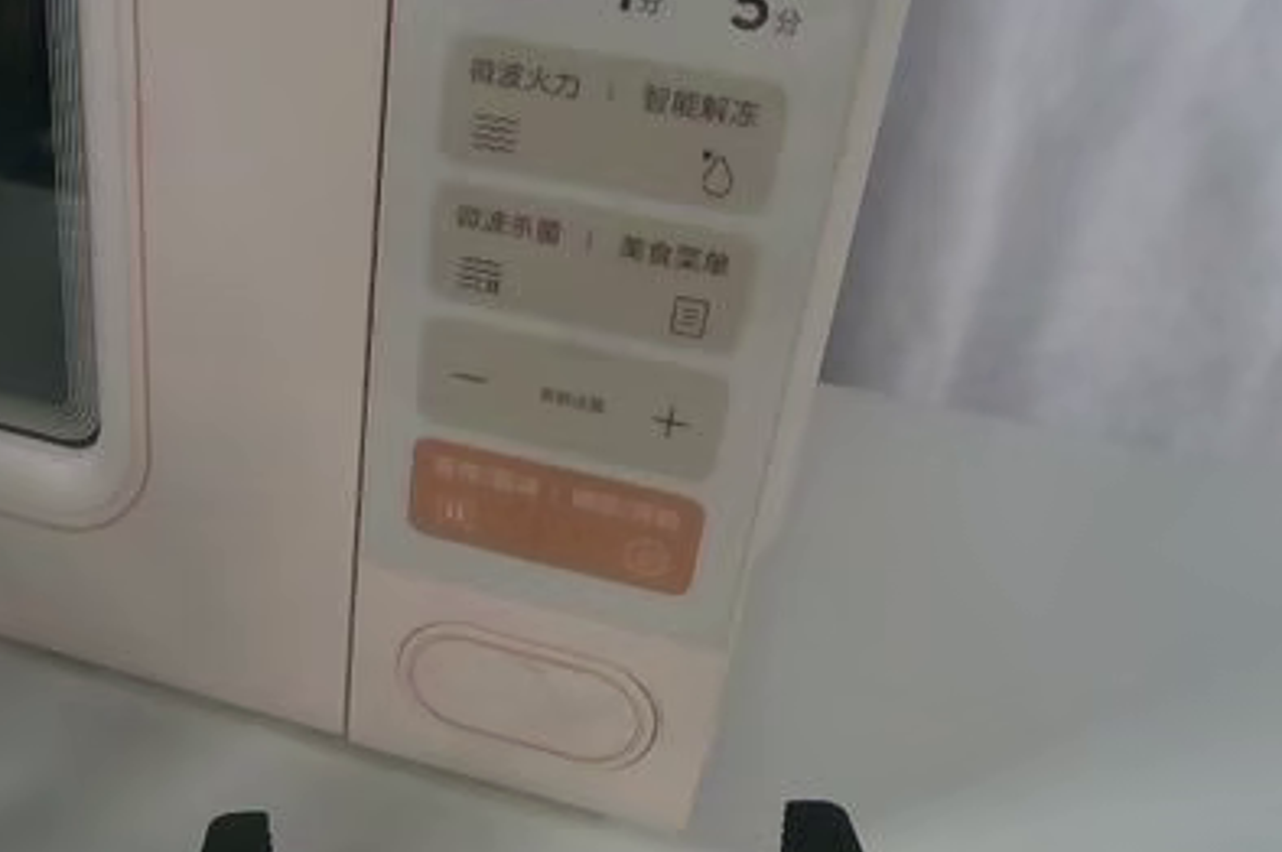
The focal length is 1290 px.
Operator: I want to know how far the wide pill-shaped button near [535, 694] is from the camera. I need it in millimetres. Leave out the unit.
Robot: 273
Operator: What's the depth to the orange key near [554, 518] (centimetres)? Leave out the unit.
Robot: 25.2
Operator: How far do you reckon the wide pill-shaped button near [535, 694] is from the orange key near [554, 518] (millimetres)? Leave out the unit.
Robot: 45
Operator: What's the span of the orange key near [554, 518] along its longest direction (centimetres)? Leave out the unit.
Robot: 5.8
